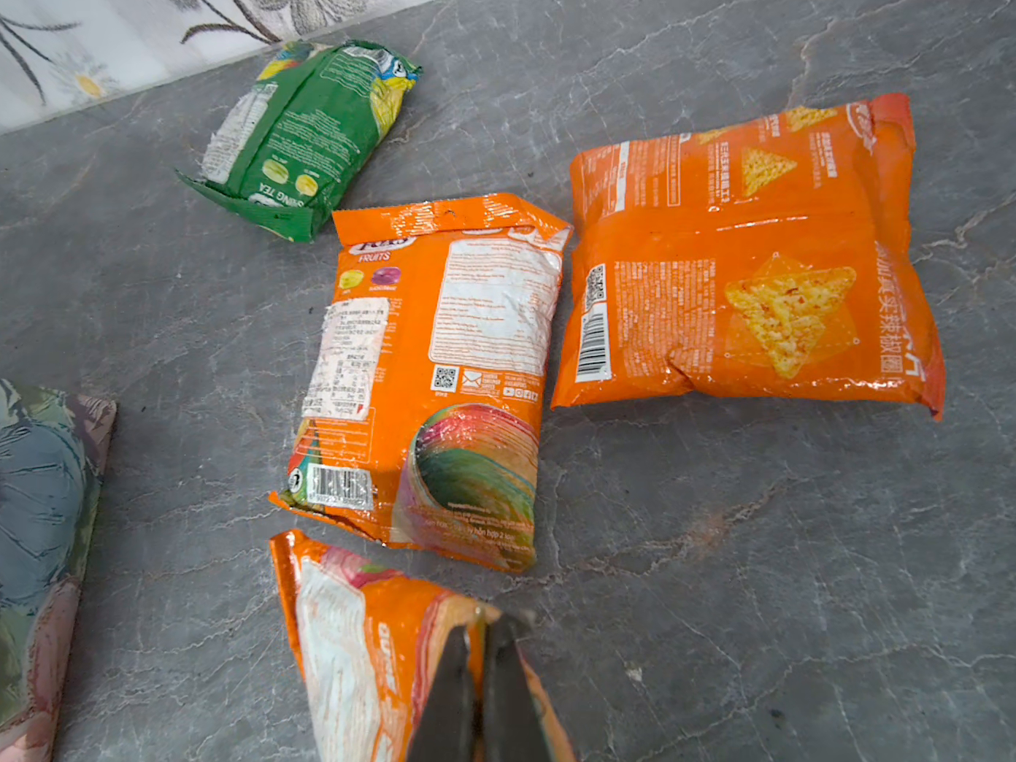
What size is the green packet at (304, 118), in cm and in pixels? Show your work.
Physical span ≈ 13.7 cm
Edges: (239, 214), (357, 41)
Span in the image = √((357 - 239)² + (214 - 41)²) = 209 px
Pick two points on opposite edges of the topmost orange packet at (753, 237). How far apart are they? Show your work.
Physical span ≈ 11.0 cm
Edges: (748, 396), (758, 120)
Span in the image = √((758 - 748)² + (396 - 120)²) = 276 px
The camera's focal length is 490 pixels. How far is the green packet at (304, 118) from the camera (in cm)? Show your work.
Depth = focal length × physical span / span in the image = 490 × 13.7 / 209 = 32.1 cm
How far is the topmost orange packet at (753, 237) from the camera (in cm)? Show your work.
Depth = focal length × physical span / span in the image = 490 × 11.0 / 276 = 19.5 cm
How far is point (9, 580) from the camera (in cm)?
23.2
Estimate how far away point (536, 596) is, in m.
0.21
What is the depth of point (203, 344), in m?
0.33
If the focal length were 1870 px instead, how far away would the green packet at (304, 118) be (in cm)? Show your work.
Depth = focal length × physical span / span in the image = 1870 × 13.7 / 209 = 122.6 cm
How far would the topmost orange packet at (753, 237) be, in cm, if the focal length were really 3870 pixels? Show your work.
Depth = focal length × physical span / span in the image = 3870 × 11.0 / 276 = 154.2 cm
